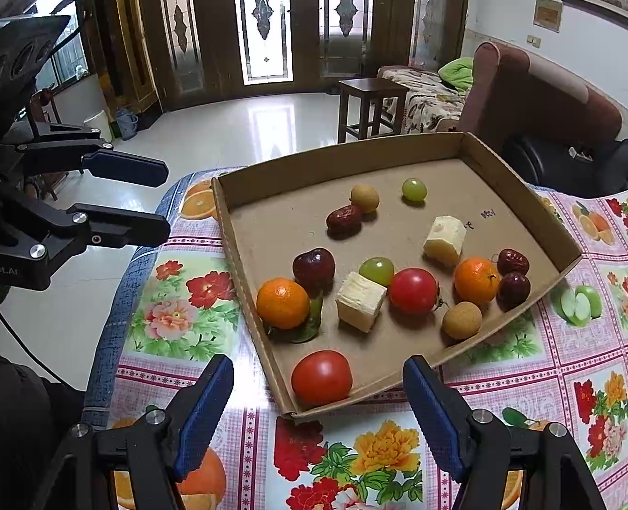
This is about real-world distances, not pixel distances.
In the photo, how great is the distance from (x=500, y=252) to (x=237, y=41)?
3052 mm

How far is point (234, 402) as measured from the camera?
15.9 centimetres

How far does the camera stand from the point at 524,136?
0.976 meters

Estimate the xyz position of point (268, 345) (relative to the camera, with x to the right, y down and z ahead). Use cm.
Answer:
(-2.9, 5.6, 17.3)

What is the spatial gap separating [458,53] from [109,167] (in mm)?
3505

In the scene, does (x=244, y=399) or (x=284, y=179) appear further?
(x=284, y=179)

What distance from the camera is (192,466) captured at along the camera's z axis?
5.9 centimetres

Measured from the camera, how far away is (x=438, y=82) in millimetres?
1915

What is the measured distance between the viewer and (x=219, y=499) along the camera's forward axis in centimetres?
11.7

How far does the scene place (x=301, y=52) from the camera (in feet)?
7.777

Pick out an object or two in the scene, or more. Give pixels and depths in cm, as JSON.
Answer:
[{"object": "shallow brown cardboard tray", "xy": [539, 217], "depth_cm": 23.4}]

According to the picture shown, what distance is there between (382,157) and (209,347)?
0.249 m

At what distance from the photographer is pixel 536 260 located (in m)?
0.225

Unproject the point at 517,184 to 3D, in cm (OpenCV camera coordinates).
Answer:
(22.3, -8.3, 25.4)

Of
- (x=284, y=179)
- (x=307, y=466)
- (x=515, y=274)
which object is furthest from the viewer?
(x=284, y=179)

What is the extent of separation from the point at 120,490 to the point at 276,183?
289 millimetres

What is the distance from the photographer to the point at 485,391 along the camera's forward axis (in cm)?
15.9

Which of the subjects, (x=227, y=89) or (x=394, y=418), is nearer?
(x=394, y=418)
